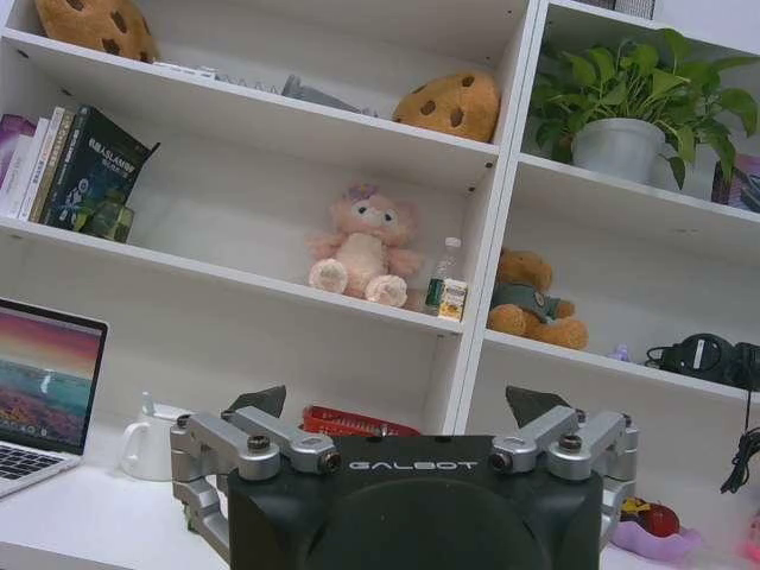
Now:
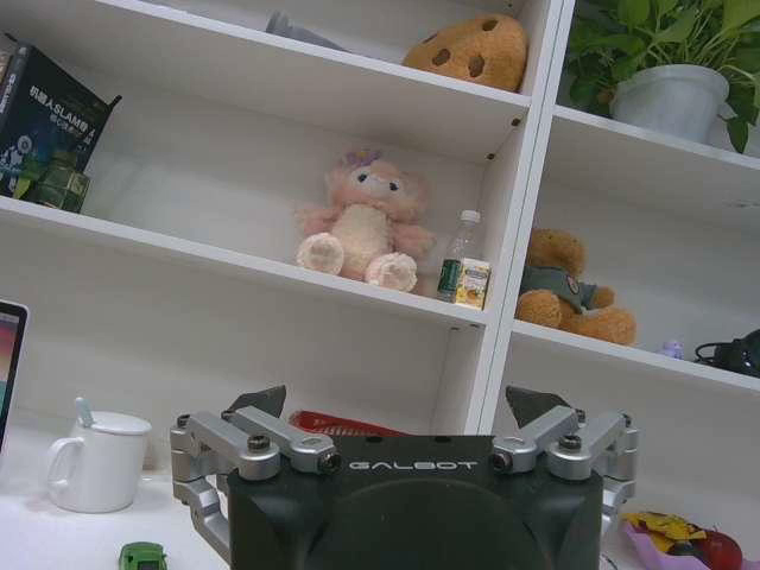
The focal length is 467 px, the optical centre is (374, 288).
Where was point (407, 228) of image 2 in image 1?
[400, 252]
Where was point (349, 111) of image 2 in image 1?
[351, 153]
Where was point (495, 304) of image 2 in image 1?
[471, 317]
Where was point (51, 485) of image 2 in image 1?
[126, 459]
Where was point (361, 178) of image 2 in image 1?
[361, 211]
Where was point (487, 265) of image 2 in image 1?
[464, 284]
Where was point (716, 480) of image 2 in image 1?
[666, 464]
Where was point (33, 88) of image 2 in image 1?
[91, 140]
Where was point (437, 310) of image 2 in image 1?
[424, 322]
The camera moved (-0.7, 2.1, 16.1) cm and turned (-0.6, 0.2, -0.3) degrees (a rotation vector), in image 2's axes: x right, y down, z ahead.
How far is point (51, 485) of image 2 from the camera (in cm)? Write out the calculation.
Match in image 1: (126, 459)
Lens distortion: small
With the camera's turn undone = (126, 459) rotated by (0.6, -0.2, 0.3) degrees = (124, 452)
Parallax in x = 124 − 51 = 73 px
Pixels from centre = 124 − 374 = -250 px
Depth = (focal length × move right − pixels from centre × move ahead) / parallax = (467 × (-0.7) − (-250) × 16.1) / 73 = (-326.9 − (-4025)) / 73 = 3698.1 / 73 = 50.7 cm
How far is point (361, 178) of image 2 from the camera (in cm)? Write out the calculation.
Match in image 1: (361, 211)
Lens distortion: small
With the camera's turn undone = (361, 211) rotated by (0.6, -0.2, 0.3) degrees = (360, 206)
Parallax in y = 206 − 178 = 28 px
Pixels from centre = 206 − 288 = -82 px
Depth = (focal length × move down − pixels from centre × move ahead) / parallax = (467 × 2.1 − (-82) × 16.1) / 28 = (980.7 − (-1320.2)) / 28 = 2300.9 / 28 = 82.2 cm
